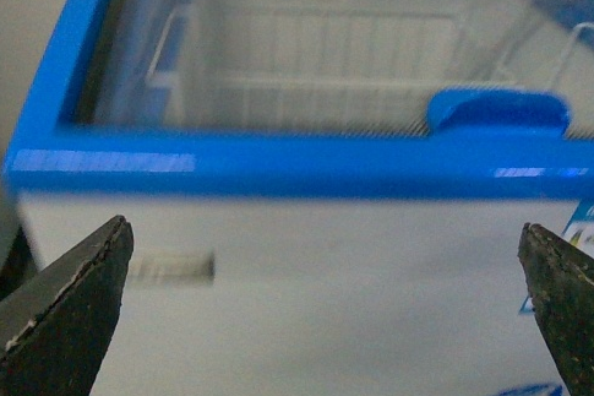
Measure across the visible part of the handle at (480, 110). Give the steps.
Actual size ~ 8.2 cm
Opposite edges: (428, 109), (568, 114)
Size in pixels = sqrt((568 - 428)**2 + (114 - 109)**2) = 140 px
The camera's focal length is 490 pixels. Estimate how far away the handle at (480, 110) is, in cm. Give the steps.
Distance from the camera = focal length * actual size / size in pixels = 490 * 8.2 / 140 = 28.7 cm
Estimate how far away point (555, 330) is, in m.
0.09
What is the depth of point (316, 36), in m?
0.74
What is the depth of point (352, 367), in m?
0.36
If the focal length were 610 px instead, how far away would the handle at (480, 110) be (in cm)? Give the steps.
Distance from the camera = focal length * actual size / size in pixels = 610 * 8.2 / 140 = 35.7 cm
